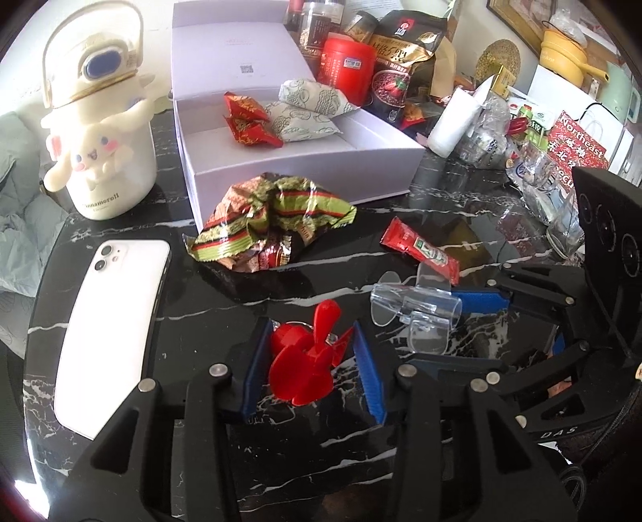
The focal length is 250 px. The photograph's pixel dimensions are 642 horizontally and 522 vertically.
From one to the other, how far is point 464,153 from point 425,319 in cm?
41.8

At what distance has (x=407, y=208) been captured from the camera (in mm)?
243

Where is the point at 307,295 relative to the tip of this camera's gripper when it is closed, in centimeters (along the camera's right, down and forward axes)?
(-0.3, -1.0, 2.9)

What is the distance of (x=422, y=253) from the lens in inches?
7.49

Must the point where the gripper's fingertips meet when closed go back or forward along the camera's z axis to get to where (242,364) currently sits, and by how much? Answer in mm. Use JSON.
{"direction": "back", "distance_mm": 51}

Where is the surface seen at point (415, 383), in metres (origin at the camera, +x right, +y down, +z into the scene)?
(0.034, 0.041, 0.068)

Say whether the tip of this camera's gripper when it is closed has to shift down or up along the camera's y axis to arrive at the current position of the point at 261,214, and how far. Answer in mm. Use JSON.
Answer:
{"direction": "up", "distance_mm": 57}

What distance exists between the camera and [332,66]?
1.127 feet

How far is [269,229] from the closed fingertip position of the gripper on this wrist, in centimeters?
5.7

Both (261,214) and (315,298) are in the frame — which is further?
(315,298)

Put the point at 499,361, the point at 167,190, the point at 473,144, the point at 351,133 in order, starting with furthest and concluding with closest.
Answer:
the point at 473,144, the point at 351,133, the point at 167,190, the point at 499,361

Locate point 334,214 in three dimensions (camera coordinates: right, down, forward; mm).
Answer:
(12, -24, 137)

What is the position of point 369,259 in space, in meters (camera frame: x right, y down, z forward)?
(0.044, 0.001, 0.188)

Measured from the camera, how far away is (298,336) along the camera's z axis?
9.9 cm

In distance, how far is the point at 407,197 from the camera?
25.8cm

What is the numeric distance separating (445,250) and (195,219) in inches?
8.83

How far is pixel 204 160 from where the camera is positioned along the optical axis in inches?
9.50

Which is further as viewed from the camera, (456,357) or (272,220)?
(272,220)

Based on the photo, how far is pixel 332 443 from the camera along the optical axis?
10.1 cm

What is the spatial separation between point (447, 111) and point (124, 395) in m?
0.528

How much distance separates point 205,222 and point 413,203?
0.693 feet

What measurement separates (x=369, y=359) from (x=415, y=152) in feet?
0.689

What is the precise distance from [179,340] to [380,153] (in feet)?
0.673

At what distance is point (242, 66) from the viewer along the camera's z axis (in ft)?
0.914

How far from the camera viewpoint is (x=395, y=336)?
0.487ft

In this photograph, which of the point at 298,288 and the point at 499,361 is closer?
the point at 499,361

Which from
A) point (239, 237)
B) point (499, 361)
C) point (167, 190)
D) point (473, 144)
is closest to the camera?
point (499, 361)
